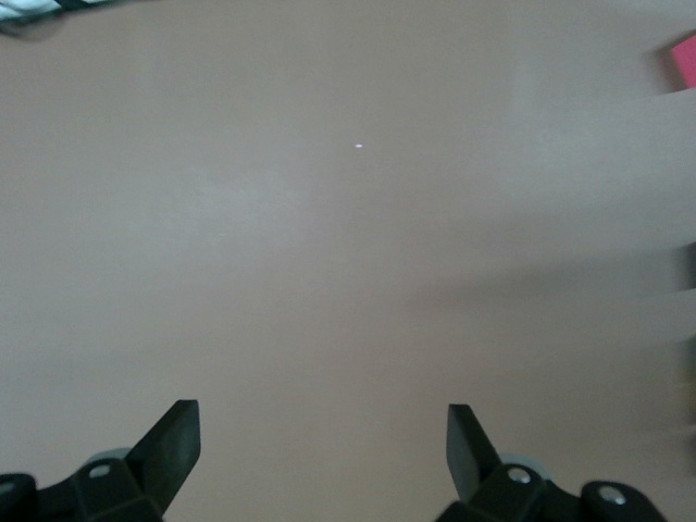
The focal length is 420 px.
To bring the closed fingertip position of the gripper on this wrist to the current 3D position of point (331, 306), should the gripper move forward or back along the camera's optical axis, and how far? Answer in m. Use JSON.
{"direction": "forward", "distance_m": 0.459}

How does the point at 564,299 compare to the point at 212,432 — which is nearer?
the point at 564,299

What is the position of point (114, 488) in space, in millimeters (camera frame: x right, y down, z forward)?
(-55, 52, 97)

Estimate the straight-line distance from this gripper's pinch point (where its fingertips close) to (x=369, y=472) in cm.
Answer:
55.6

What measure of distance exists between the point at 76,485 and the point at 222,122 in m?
0.574

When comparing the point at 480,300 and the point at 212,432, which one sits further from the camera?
the point at 212,432

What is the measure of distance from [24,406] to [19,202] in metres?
0.320

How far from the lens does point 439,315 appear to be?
0.619 metres

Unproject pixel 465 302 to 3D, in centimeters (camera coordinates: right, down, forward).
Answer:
(16.7, 5.4, 61.5)

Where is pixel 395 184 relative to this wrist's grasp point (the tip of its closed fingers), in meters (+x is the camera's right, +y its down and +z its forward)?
(0.073, -0.178, 0.435)

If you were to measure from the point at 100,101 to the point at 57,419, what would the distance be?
0.496m

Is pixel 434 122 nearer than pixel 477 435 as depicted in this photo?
No

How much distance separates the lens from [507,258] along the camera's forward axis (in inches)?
23.82

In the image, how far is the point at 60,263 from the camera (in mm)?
632

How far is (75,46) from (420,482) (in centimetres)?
82.1

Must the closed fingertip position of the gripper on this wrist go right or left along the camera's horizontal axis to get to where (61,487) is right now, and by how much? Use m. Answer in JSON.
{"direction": "left", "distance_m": 0.063}

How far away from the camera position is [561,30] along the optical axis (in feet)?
1.855

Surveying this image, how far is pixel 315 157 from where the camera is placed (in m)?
0.599

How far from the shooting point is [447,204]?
0.599 m

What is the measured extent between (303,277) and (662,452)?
600mm

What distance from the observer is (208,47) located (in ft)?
1.927

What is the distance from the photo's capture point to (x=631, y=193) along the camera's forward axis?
0.587 meters

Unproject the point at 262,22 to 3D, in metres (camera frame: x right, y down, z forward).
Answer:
(-0.123, -0.338, 0.581)

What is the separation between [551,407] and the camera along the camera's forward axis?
62.9 cm

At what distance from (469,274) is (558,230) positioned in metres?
0.140
